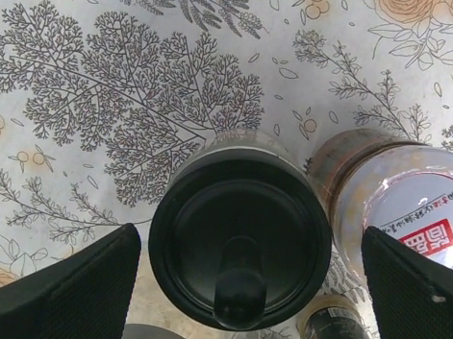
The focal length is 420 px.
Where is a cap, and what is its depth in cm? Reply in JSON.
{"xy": [239, 236], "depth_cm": 13.1}
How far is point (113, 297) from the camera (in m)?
0.122
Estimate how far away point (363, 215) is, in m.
0.150
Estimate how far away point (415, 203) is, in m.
0.150
